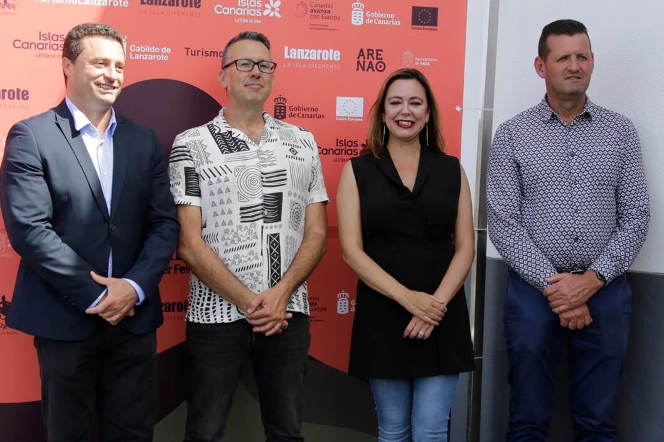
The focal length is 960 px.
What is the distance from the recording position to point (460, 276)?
357 cm

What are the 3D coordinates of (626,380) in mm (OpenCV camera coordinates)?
(1177, 639, 3827)

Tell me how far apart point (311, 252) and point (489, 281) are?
120 cm

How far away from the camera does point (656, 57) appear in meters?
3.77

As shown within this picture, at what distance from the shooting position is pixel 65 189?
328 centimetres

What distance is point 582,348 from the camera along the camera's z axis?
3629 mm

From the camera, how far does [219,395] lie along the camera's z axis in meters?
3.49

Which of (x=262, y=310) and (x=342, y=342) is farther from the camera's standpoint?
(x=342, y=342)

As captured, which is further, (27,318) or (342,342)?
(342,342)

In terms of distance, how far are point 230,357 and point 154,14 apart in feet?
4.61

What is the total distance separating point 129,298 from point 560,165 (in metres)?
1.65

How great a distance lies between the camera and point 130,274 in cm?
332

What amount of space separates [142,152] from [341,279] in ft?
3.72

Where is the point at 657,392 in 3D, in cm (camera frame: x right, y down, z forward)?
(126, 67, 371)

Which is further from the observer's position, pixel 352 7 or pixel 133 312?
pixel 352 7

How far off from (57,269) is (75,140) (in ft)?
1.54

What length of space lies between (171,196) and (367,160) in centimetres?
74

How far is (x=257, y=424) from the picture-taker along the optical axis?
4052 millimetres

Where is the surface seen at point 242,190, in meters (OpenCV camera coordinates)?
(-0.33, -0.11, 3.55)

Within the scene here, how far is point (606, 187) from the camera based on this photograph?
142 inches

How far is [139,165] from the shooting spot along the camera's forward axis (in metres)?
3.42
